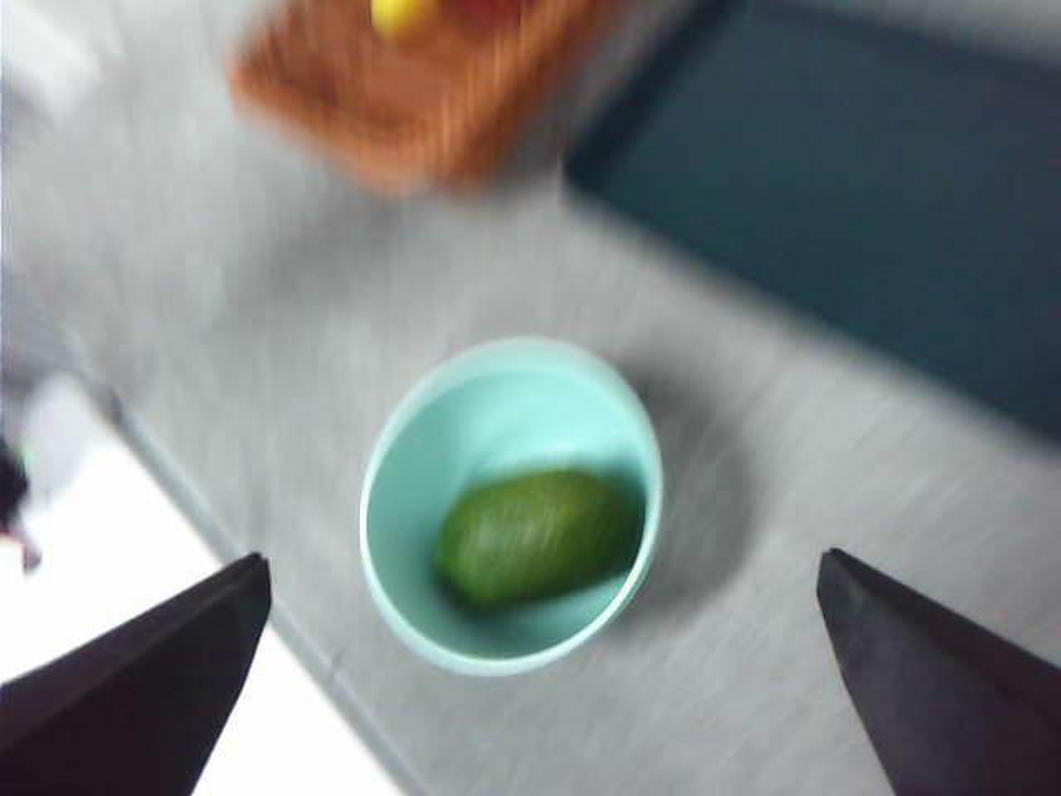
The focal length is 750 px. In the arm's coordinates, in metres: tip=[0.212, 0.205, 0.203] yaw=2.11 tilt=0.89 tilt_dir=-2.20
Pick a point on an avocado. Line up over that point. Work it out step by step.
Avocado: at (528, 538)
Spot straight below the gripper: (756, 665)
Error right in the image ≈ -0.067 m
Error up in the image ≈ 0.041 m
Image right, in the arm's axes = (cos(yaw), sin(yaw)) = (cos(2.11), sin(2.11)) = (-0.513, 0.858)
Image up, in the arm's axes = (-sin(yaw), cos(yaw)) = (-0.858, -0.513)
Move = error right × image right + error up × image up = -0.067 × (-0.513, 0.858) + 0.041 × (-0.858, -0.513) = (-0.001, -0.079) m
Goal = tip + move = (0.212, 0.205) + (-0.001, -0.079) = (0.211, 0.126) m
Distance to move = √((-0.001)² + (-0.079)²) = 0.079 m
Already lined up (within 0.02 m)? 0.079 ≥ 0.02, so no
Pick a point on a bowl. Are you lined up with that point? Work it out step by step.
Bowl: at (521, 405)
Spot straight below the gripper: (756, 665)
Error right in the image ≈ -0.077 m
Error up in the image ≈ 0.100 m
Image right, in the arm's axes = (cos(yaw), sin(yaw)) = (cos(2.11), sin(2.11)) = (-0.513, 0.858)
Image up, in the arm's axes = (-sin(yaw), cos(yaw)) = (-0.858, -0.513)
Move = error right × image right + error up × image up = -0.077 × (-0.513, 0.858) + 0.100 × (-0.858, -0.513) = (-0.046, -0.117) m
Goal = tip + move = (0.212, 0.205) + (-0.046, -0.117) = (0.166, 0.088) m
Distance to move = √((-0.046)² + (-0.117)²) = 0.126 m
Lined up (within 0.02 m)? 0.126 ≥ 0.02, so no
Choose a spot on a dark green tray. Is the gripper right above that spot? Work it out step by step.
Dark green tray: at (859, 166)
Spot straight below the gripper: (756, 665)
Error right in the image ≈ 0.066 m
Error up in the image ≈ 0.204 m
Image right, in the arm's axes = (cos(yaw), sin(yaw)) = (cos(2.11), sin(2.11)) = (-0.513, 0.858)
Image up, in the arm's axes = (-sin(yaw), cos(yaw)) = (-0.858, -0.513)
Move = error right × image right + error up × image up = 0.066 × (-0.513, 0.858) + 0.204 × (-0.858, -0.513) = (-0.209, -0.048) m
Goal = tip + move = (0.212, 0.205) + (-0.209, -0.048) = (0.003, 0.157) m
Distance to move = √((-0.209)² + (-0.048)²) = 0.214 m
Lined up (within 0.02 m)? 0.214 ≥ 0.02, so no
